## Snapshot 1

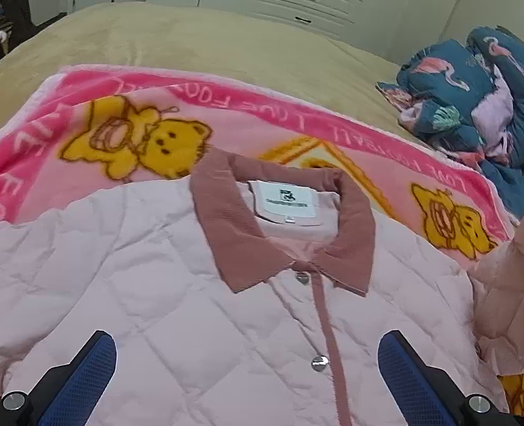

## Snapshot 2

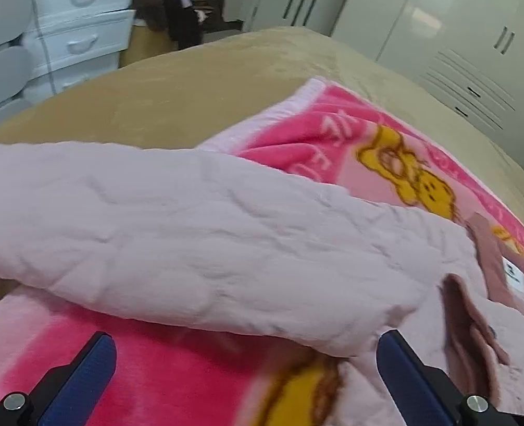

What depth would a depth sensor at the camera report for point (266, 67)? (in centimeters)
66.5
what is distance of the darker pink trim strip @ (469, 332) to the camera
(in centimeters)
22.4
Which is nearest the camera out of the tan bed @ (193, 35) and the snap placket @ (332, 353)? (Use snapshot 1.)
snap placket
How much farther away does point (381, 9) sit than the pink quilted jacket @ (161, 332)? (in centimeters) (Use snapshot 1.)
183.4
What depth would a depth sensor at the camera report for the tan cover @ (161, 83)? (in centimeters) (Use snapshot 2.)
46.5
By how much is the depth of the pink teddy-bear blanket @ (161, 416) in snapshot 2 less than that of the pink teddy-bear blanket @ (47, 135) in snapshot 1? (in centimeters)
22.7
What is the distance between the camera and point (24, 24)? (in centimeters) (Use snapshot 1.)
124.3
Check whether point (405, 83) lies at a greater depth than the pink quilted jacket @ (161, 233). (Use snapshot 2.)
Yep
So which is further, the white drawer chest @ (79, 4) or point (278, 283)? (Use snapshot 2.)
white drawer chest @ (79, 4)
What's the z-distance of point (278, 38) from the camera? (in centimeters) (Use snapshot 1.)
113.8
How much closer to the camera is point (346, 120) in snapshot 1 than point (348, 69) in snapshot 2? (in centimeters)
30.2
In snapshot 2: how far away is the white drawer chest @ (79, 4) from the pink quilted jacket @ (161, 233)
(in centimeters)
117.7
